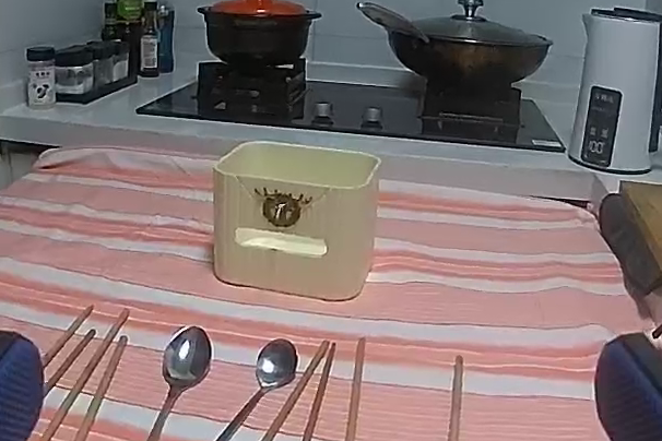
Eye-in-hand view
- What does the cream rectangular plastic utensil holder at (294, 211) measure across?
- Something like 166 mm.
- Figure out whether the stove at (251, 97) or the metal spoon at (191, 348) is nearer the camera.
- The metal spoon is in front.
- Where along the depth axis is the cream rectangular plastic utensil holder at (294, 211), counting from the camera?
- 668 mm.
